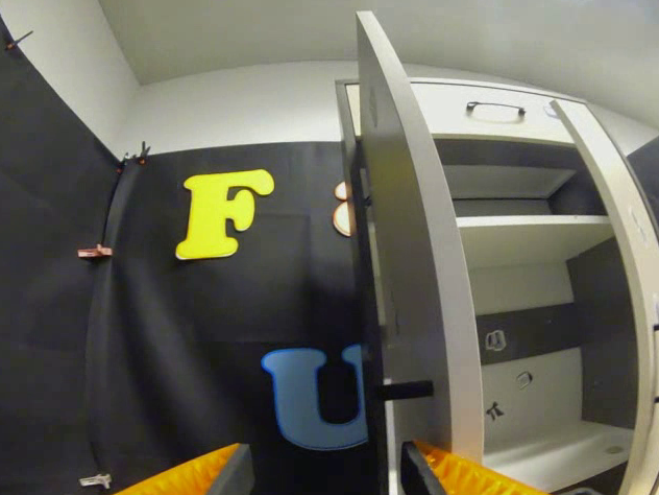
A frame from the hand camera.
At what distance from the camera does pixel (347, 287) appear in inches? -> 35.4 inches
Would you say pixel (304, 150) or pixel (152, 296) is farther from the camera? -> Pixel (304, 150)
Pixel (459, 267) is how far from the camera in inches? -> 5.8 inches
